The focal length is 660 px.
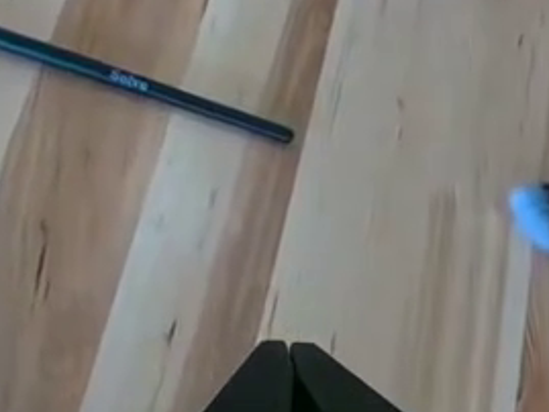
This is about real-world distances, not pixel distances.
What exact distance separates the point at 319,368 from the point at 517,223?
0.163 metres

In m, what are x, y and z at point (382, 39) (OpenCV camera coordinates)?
(0.039, -0.059, 0.247)

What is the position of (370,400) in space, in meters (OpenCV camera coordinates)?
(0.012, 0.024, 0.081)

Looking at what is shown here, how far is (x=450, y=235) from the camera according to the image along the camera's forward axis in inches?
8.92

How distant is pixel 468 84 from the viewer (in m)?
0.250

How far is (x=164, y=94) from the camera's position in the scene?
0.214 metres

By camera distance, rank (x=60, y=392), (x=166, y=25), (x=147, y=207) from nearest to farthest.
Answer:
1. (x=60, y=392)
2. (x=147, y=207)
3. (x=166, y=25)

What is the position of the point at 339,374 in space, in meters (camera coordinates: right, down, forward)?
(0.009, 0.023, 0.091)

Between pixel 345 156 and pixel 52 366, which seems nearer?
pixel 52 366

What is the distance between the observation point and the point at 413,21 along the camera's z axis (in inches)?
9.99

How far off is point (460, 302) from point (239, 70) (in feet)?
0.349

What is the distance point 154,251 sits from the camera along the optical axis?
0.648 feet

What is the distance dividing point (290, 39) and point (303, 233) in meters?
0.071

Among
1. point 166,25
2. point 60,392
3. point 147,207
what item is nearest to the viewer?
point 60,392

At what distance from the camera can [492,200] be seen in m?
0.236

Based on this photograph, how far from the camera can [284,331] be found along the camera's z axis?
0.200 meters

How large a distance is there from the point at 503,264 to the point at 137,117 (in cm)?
13.1

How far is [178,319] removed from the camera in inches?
7.57

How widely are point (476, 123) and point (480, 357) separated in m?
0.085

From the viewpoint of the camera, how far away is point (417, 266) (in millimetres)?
219

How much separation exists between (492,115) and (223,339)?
0.131m

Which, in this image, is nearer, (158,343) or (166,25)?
(158,343)

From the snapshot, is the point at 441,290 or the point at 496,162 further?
the point at 496,162
